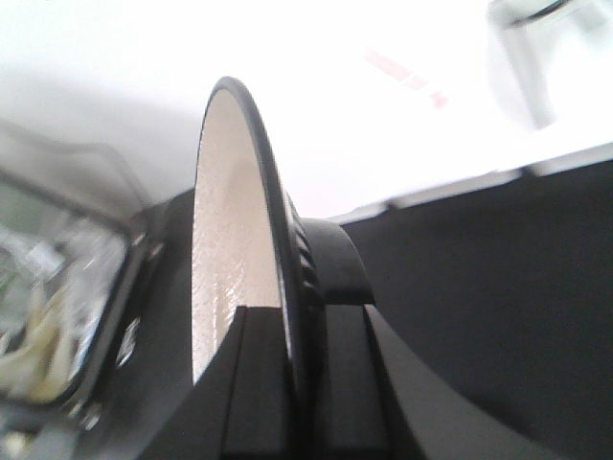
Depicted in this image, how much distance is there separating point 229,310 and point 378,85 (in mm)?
389

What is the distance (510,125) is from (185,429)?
0.482 metres

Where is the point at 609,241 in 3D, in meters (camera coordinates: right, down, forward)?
(0.241, 0.021, 0.380)

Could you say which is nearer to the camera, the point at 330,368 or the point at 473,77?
the point at 330,368

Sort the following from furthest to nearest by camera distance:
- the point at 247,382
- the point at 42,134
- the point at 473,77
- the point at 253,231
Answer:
1. the point at 42,134
2. the point at 473,77
3. the point at 253,231
4. the point at 247,382

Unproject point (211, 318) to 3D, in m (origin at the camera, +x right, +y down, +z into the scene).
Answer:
(-0.050, 0.055, 0.251)

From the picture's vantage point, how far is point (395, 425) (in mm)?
73

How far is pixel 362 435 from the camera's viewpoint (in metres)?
0.074

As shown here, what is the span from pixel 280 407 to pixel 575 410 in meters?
0.344

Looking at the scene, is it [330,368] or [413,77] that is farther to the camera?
[413,77]

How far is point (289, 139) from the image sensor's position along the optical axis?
2.238 ft

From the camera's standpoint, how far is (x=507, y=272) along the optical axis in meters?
0.435

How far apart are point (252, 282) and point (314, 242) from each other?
0.331ft

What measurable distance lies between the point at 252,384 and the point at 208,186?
164 mm

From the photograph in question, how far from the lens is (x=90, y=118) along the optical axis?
0.953m

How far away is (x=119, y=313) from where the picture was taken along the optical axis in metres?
1.007

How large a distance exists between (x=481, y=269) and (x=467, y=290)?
2.4cm

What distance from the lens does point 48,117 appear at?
38.25 inches

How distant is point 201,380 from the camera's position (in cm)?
8.3

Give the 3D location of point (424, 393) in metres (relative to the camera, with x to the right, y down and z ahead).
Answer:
(0.019, 0.029, 0.077)

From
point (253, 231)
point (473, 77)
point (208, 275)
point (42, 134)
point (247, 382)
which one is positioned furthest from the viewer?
point (42, 134)

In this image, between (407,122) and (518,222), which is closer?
(518,222)

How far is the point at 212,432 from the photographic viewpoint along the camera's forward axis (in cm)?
7.0
